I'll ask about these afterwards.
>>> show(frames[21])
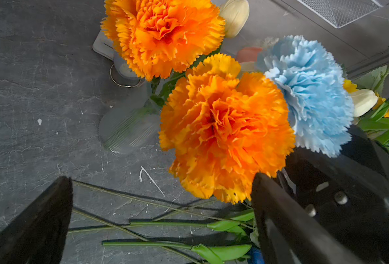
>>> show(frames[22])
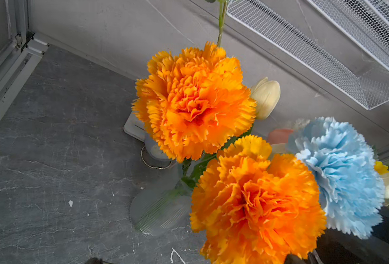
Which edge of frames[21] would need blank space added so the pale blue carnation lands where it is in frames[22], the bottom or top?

top

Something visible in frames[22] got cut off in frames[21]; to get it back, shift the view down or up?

up

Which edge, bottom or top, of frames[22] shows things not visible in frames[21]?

top

